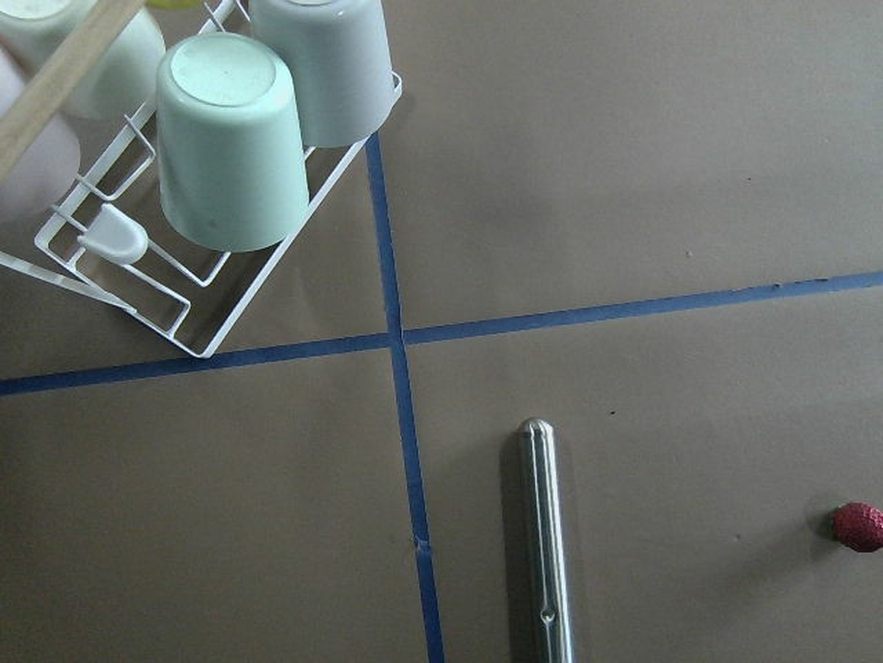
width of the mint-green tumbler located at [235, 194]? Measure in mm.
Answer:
63 mm
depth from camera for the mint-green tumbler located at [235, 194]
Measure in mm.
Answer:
300 mm
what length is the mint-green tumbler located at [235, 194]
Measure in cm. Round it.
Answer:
10 cm
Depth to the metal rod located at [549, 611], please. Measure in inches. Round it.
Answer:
15 in
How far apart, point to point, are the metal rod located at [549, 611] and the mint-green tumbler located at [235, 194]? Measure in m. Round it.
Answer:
0.30 m
